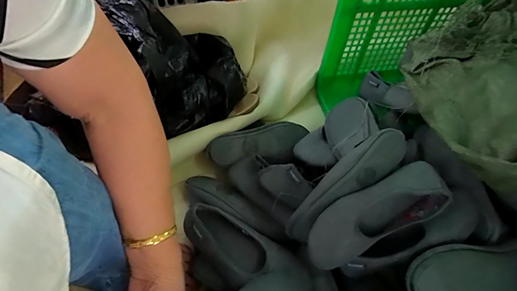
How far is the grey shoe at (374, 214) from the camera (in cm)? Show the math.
Edges: (308, 253), (443, 179)
Real size parallel to the image plane: about 23.7 cm
Size in the image = sqrt((443 - 308)^2 + (253 - 179)^2) = 154 px
Focal length: about 310 px
Depth = focal length * real size / size in the image = 310 * 23.7 / 154 = 47.7 cm
